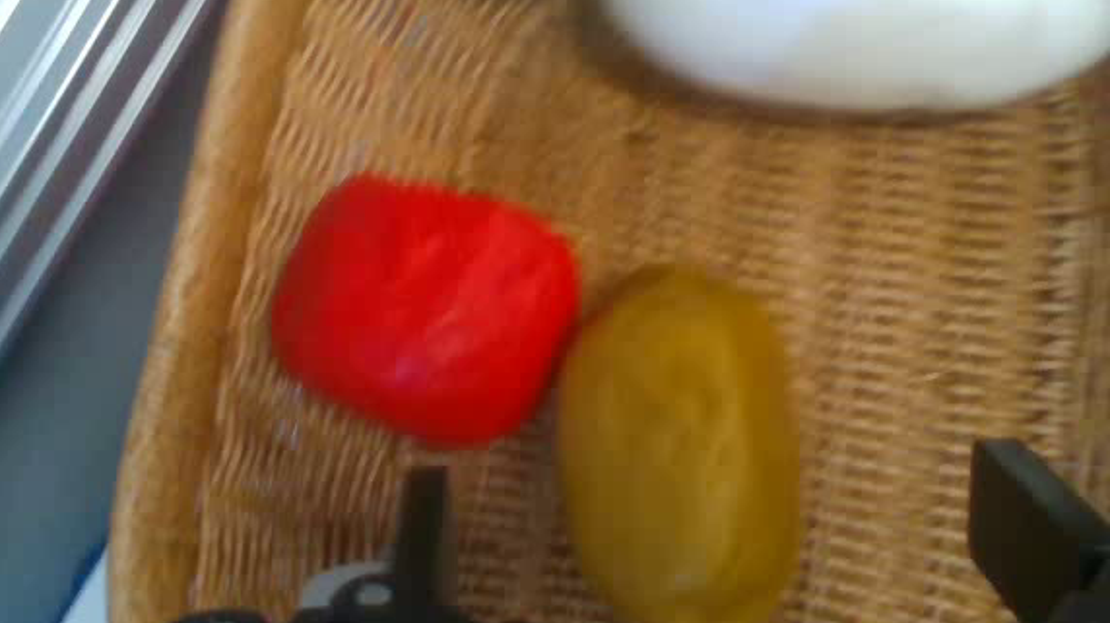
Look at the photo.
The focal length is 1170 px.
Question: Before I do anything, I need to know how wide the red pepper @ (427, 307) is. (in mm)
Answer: about 71 mm

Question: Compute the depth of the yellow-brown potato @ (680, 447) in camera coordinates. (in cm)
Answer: about 25.7 cm

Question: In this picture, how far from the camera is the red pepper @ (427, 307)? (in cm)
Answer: about 27.5 cm

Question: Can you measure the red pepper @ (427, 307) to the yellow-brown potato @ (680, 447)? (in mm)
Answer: about 66 mm

